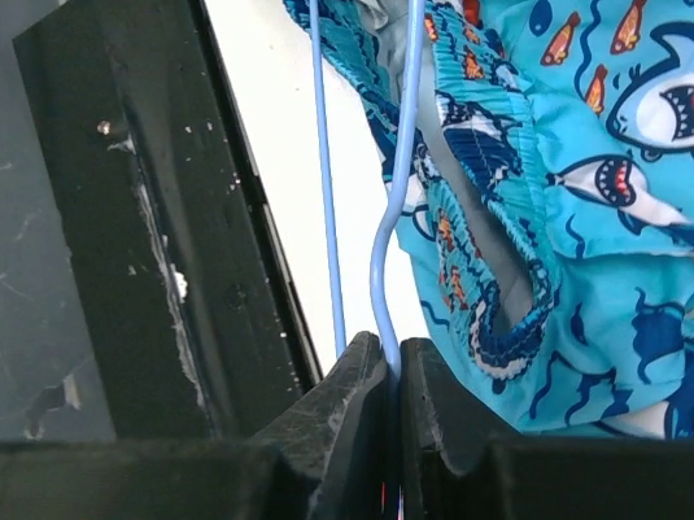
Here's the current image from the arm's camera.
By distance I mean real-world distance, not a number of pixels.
The spot at (x=152, y=135) and the spot at (x=78, y=1) sit about 105 mm from each other.
Of the pair the spot at (x=78, y=1) and the spot at (x=631, y=350), the one farther out is the spot at (x=78, y=1).
The spot at (x=414, y=368) and the spot at (x=631, y=350) sit about 110 mm from each other.
The spot at (x=152, y=135) has a depth from the camera of 344 mm.
Looking through the camera, the spot at (x=414, y=368) is about 108 mm away.
The spot at (x=123, y=210) lies at roughly 352 mm from the camera.
The spot at (x=684, y=330) sits 180 mm from the camera.
